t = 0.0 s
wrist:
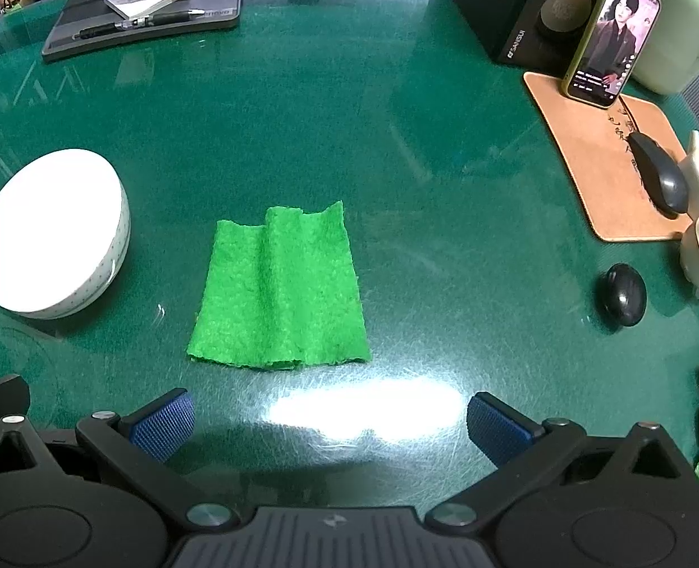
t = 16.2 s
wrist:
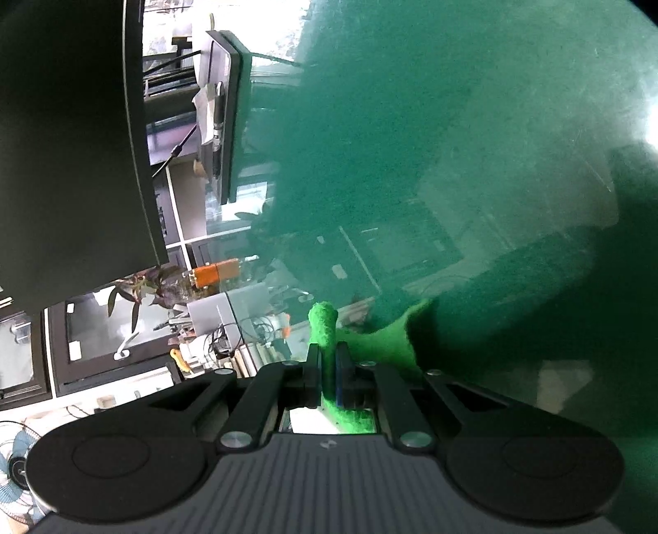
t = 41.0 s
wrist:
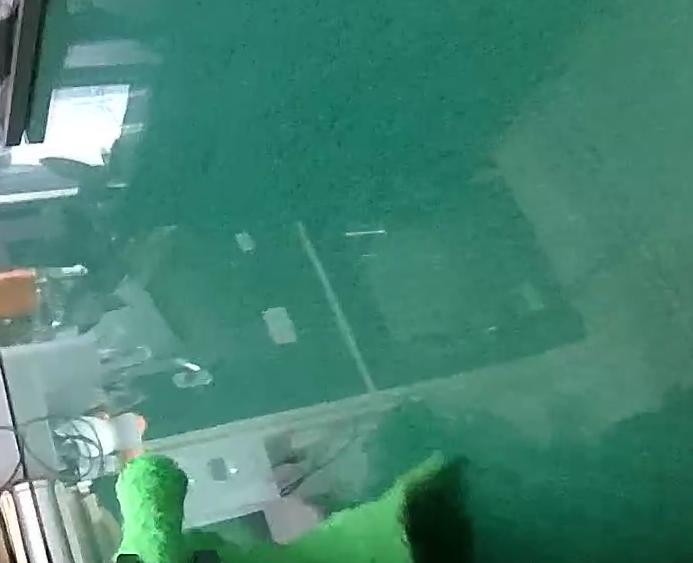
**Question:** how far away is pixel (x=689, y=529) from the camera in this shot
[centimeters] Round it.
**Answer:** 9

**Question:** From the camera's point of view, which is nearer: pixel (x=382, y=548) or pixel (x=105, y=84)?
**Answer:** pixel (x=382, y=548)

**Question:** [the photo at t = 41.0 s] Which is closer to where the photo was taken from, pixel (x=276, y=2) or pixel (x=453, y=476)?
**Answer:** pixel (x=453, y=476)

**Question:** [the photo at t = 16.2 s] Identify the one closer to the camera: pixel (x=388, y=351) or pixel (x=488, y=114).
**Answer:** pixel (x=488, y=114)

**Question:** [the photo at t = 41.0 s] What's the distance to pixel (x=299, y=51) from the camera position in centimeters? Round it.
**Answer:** 16

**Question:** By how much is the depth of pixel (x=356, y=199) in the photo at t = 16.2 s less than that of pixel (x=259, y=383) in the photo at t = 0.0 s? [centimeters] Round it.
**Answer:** 8

